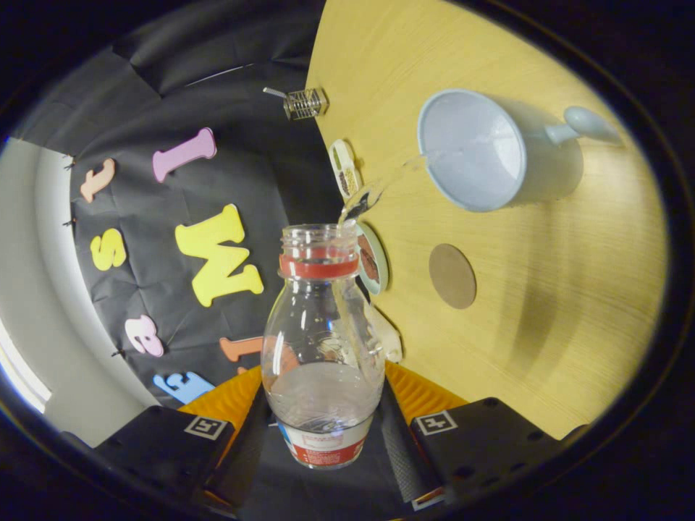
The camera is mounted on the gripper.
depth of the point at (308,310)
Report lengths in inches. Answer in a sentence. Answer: The point at (308,310) sits about 3.6 inches away.
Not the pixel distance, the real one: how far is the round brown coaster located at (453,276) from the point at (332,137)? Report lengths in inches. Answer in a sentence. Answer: It comes to 23.8 inches.
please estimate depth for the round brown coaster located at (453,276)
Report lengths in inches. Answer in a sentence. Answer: It's 12.9 inches away.
